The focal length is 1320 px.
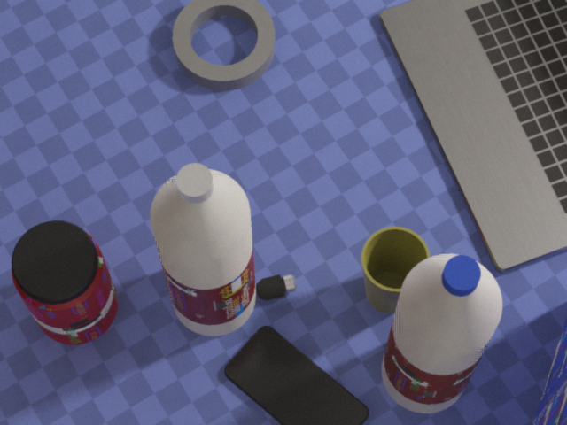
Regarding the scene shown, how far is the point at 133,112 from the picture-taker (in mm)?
1453

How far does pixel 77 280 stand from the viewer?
1228 mm

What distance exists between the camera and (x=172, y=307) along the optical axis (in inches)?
53.97

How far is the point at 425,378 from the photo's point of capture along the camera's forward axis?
3.956 ft

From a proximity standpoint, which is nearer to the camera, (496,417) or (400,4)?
(496,417)

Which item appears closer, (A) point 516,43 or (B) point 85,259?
(B) point 85,259

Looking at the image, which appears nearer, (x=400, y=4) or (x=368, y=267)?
(x=368, y=267)

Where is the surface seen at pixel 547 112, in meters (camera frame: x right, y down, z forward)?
(0.287, -0.109, 1.437)

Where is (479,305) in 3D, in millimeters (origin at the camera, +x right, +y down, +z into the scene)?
(162, 77, 1088)

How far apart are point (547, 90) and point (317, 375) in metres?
0.41

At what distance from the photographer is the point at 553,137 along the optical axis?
1.43m

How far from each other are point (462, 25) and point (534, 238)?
0.26 meters

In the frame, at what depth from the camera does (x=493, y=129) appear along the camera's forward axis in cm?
143.1

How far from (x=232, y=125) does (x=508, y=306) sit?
357 mm

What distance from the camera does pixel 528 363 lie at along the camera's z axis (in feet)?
4.42

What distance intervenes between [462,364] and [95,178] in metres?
0.48

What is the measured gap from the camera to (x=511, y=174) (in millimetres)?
1411
